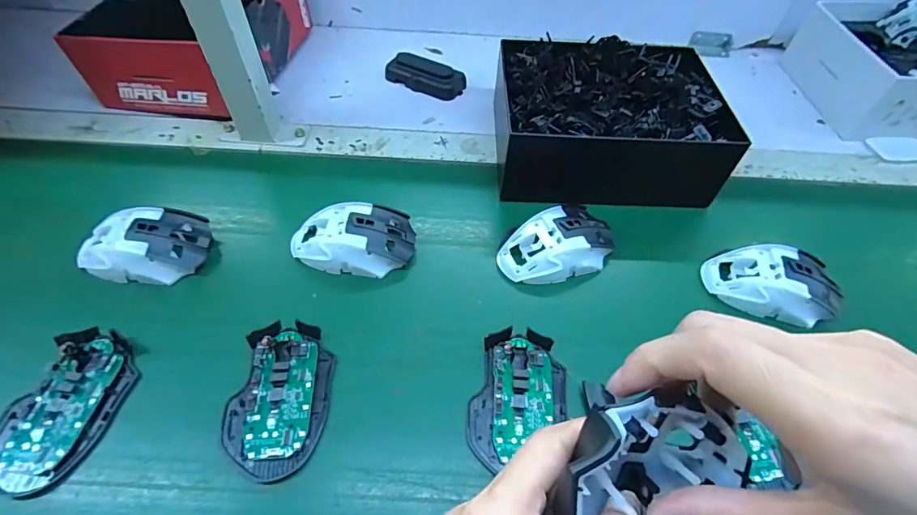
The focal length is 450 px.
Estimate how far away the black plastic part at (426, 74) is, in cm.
60.8
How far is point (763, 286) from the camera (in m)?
0.396
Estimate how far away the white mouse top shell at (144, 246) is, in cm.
41.2
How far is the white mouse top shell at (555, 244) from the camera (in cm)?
43.4
